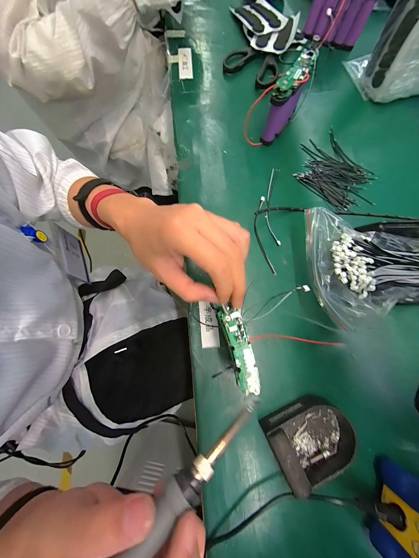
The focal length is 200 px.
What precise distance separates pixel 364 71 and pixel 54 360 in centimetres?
75.7

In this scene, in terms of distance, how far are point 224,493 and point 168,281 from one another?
0.988 feet

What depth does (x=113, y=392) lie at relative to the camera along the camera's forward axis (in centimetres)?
35.7

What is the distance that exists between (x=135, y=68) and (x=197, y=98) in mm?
303

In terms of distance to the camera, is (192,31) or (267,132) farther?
(192,31)

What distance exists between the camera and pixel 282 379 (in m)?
0.29

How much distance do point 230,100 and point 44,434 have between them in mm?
691

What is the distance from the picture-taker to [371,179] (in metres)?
0.35

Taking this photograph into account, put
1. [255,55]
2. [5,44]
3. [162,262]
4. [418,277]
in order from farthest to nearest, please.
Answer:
[255,55] → [5,44] → [418,277] → [162,262]

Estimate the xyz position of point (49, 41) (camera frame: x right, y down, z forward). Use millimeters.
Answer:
(-270, -400, 338)

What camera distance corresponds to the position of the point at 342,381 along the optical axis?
289 millimetres

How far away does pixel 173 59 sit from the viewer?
1.371 feet

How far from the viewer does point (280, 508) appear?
298 millimetres

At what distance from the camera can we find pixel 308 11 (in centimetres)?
48.2

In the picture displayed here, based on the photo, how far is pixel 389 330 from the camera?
295 millimetres

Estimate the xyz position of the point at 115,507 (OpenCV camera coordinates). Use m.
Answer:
(-0.053, 0.130, 0.114)

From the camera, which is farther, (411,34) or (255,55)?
(255,55)

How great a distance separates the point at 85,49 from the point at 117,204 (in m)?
0.37

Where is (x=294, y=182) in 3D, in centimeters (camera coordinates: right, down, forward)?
(14.9, -17.1, 35.4)

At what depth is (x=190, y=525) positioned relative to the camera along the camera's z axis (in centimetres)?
11.0

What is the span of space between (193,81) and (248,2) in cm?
27.4

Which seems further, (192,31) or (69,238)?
(192,31)

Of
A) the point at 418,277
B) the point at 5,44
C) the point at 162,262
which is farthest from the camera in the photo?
the point at 5,44
